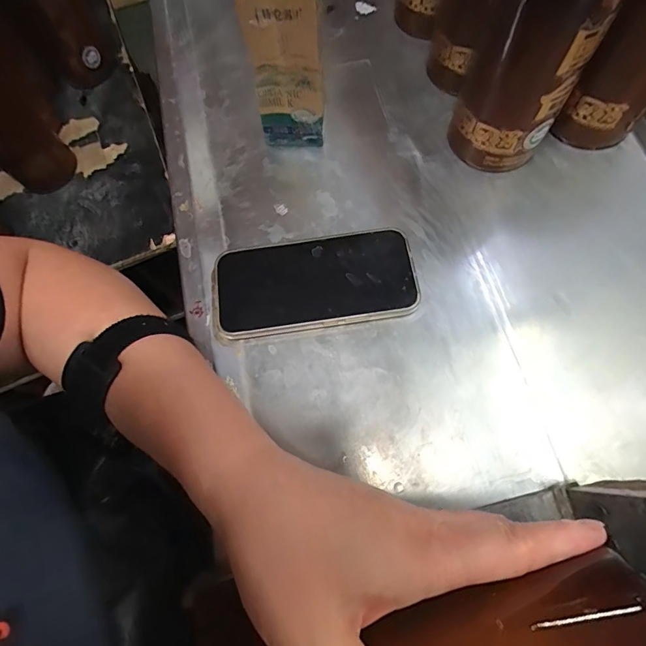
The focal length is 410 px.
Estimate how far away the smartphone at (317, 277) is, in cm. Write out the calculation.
Edge pixels: (216, 298), (414, 270)
True span across the view ~ 15.9 cm
Span in pixels = sqrt((414 - 216)**2 + (298 - 270)**2) = 200 px
Distance from the camera = focal length * true span / span in pixels = 410 * 15.9 / 200 = 32.6 cm
